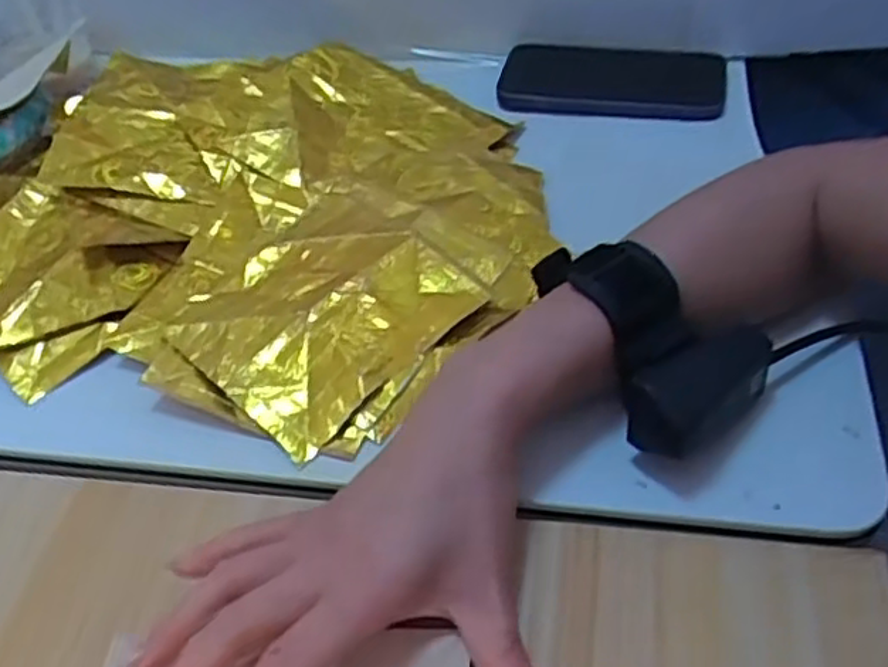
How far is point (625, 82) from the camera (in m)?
0.578
